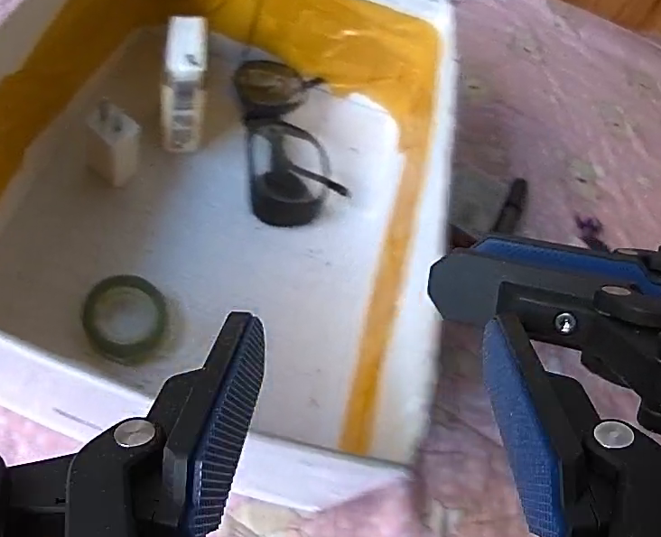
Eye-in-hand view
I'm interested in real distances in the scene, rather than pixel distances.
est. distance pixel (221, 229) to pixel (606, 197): 34 centimeters
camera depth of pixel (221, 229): 34 centimeters
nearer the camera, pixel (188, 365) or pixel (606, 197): pixel (188, 365)
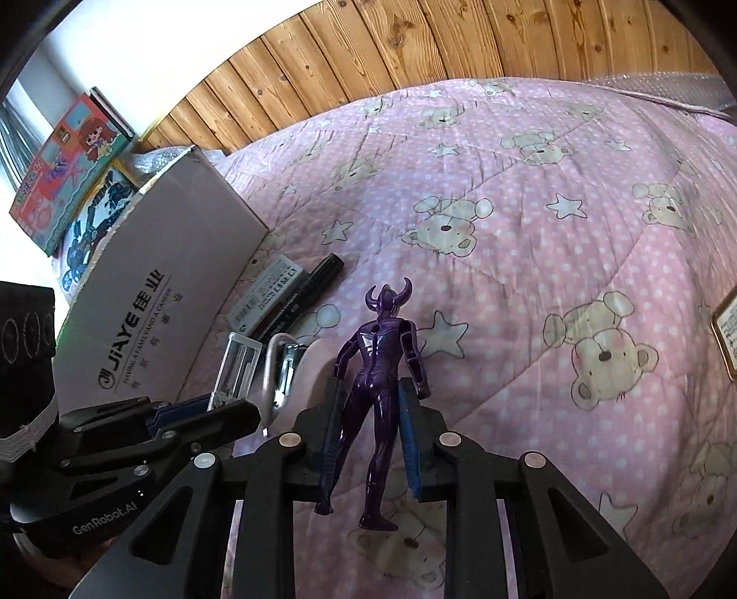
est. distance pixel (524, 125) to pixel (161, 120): 84 centimeters
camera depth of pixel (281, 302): 19 centimeters
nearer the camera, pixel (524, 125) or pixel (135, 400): pixel (135, 400)
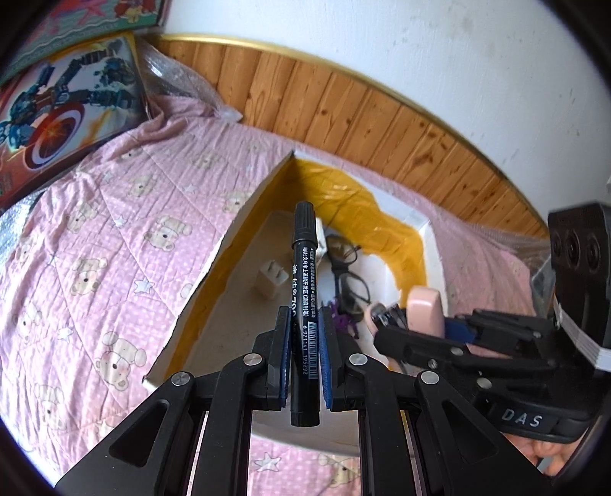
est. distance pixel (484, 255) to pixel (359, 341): 59 centimeters
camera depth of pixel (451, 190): 60 centimeters
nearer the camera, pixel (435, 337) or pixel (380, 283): pixel (435, 337)
